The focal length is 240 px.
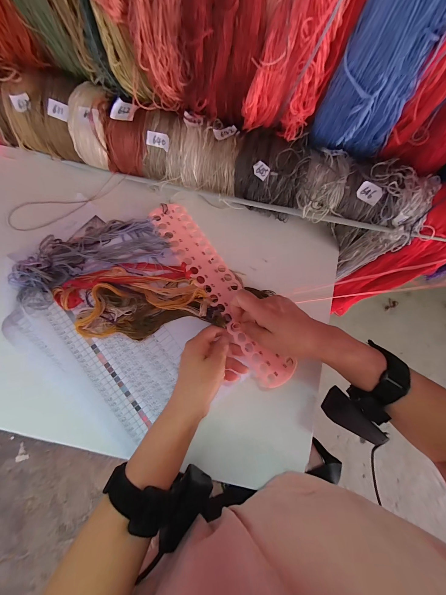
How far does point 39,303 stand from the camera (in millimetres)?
318

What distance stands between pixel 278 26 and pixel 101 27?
0.163 metres

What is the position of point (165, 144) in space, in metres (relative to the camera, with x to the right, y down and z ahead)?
(-0.071, -0.190, 0.302)

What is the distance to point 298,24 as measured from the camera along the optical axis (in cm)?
18.9

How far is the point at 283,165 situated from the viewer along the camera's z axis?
280 mm

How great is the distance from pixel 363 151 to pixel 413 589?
389 millimetres

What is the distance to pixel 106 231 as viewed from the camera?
1.136ft

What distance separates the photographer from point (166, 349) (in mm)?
330

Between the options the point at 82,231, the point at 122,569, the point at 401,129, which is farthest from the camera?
the point at 82,231

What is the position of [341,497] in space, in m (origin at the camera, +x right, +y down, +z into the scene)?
(0.115, 0.194, 0.235)

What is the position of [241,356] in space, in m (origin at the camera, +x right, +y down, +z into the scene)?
(0.024, 0.077, 0.313)

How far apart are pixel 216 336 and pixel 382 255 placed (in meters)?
0.259

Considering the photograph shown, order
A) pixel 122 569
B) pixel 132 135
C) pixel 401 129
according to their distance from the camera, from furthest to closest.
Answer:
pixel 132 135 → pixel 401 129 → pixel 122 569

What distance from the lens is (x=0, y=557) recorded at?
3.432 feet

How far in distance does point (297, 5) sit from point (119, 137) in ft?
0.731

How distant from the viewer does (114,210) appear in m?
0.355

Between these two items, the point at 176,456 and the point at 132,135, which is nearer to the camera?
the point at 176,456

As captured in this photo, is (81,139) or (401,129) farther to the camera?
(81,139)

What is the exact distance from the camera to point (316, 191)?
0.288m

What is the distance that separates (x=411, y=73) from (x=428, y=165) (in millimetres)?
105

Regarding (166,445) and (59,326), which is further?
(59,326)

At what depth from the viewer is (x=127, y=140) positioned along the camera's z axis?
12.02 inches

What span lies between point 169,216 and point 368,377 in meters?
0.318
